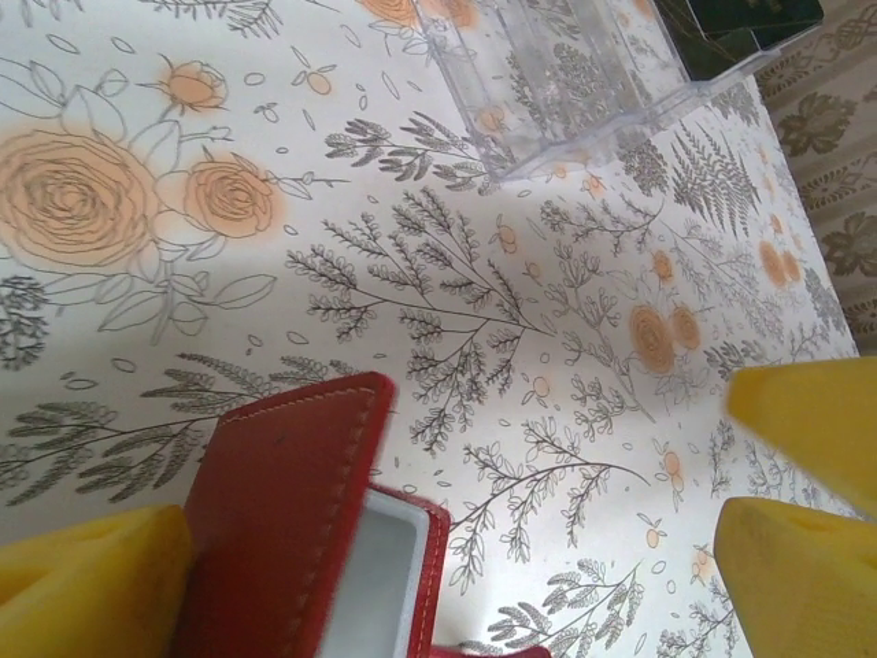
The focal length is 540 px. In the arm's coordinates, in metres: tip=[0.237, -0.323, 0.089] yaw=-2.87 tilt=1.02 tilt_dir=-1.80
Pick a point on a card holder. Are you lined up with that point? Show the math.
Card holder: at (276, 536)
Spot straight below the gripper: (290, 536)
Error right in the picture: about -0.030 m
Error up in the picture: about -0.002 m
Picture right, in the arm's axes = (cos(yaw), sin(yaw)) = (cos(-2.87), sin(-2.87)) = (-0.963, -0.268)
Picture up, in the arm's axes = (-sin(yaw), cos(yaw)) = (0.268, -0.963)
Move = error right * picture right + error up * picture up = -0.030 * (-0.963, -0.268) + (-0.002) * (0.268, -0.963) = (0.028, 0.010) m
New position = tip + move = (0.237, -0.323) + (0.028, 0.010) = (0.265, -0.313) m
Length of the move = sqrt(0.028^2 + 0.010^2) = 0.030 m
Lined up (within 0.02 m)? 0.030 >= 0.02, so no
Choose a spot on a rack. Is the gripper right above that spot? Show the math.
Rack: at (576, 82)
Spot straight below the gripper: (290, 536)
Error right in the picture: about 0.148 m
Error up in the picture: about 0.255 m
Picture right, in the arm's axes = (cos(yaw), sin(yaw)) = (cos(-2.87), sin(-2.87)) = (-0.963, -0.268)
Picture up, in the arm's axes = (-sin(yaw), cos(yaw)) = (0.268, -0.963)
Move = error right * picture right + error up * picture up = 0.148 * (-0.963, -0.268) + 0.255 * (0.268, -0.963) = (-0.074, -0.285) m
New position = tip + move = (0.237, -0.323) + (-0.074, -0.285) = (0.163, -0.608) m
Length of the move = sqrt((-0.074)^2 + (-0.285)^2) = 0.294 m
Lined up (within 0.02 m)? 0.294 >= 0.02, so no
